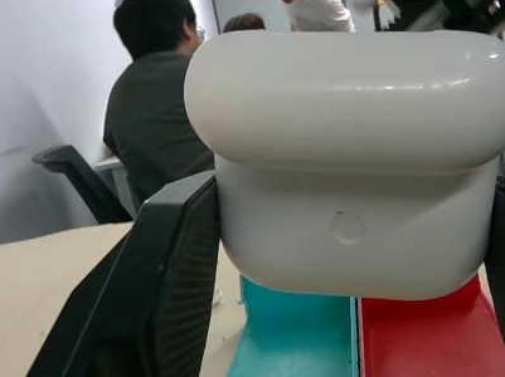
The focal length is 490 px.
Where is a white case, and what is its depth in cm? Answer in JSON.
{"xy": [354, 170], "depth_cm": 8.0}
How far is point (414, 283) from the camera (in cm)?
9.0
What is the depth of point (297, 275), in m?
0.093
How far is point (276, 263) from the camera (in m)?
0.093
